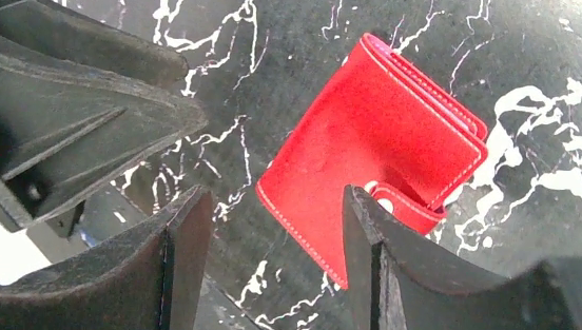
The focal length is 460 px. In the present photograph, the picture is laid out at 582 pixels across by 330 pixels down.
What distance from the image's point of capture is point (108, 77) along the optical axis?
6.71 inches

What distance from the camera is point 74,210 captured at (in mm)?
376

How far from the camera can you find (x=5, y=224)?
0.561 feet

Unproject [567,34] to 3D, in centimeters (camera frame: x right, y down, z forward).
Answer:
(11.1, -5.3, 17.8)

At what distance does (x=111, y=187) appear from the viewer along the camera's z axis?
14.05 inches

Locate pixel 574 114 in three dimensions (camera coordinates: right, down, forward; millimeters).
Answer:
(117, -21, 184)

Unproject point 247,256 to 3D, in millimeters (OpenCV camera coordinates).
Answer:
(-28, 58, 297)

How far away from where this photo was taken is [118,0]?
0.30 meters

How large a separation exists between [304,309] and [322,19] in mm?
171

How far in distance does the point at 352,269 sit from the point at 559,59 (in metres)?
0.13

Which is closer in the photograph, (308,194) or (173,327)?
(173,327)

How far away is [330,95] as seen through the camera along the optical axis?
230 millimetres

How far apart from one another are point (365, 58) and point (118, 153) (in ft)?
0.39

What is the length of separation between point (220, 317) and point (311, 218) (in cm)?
13.2

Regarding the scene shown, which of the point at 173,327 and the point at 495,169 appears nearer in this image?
the point at 173,327

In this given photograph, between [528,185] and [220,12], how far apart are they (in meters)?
0.18

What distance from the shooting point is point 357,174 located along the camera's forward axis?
22.3 cm

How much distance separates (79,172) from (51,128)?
23mm

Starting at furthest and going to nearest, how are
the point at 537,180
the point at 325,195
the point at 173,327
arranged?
the point at 325,195 > the point at 537,180 > the point at 173,327

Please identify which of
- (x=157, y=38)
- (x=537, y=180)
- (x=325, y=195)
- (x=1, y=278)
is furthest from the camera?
(x=1, y=278)

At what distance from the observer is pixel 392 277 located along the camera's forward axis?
0.07 meters

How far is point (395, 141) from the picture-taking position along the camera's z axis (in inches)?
8.34

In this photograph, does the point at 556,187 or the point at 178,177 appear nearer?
the point at 556,187
